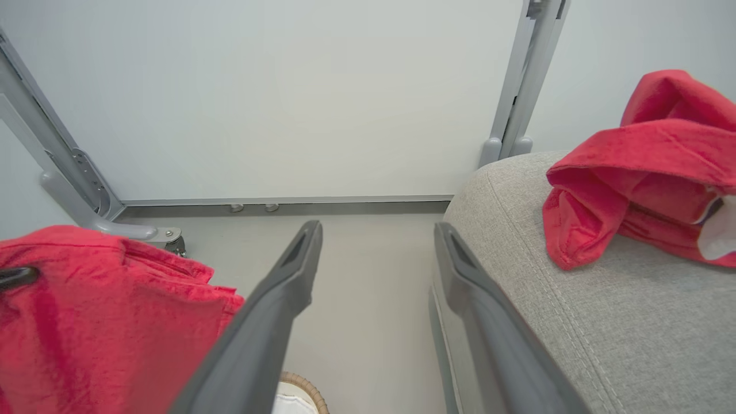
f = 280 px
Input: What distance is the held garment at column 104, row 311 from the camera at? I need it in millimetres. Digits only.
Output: 180
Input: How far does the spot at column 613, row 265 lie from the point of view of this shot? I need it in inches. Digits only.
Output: 8.5
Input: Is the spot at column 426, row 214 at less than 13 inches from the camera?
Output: no
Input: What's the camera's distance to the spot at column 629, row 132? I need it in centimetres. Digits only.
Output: 17.3
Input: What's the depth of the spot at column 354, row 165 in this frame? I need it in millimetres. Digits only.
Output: 673
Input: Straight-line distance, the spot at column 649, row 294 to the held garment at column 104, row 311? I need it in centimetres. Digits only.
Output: 37.6
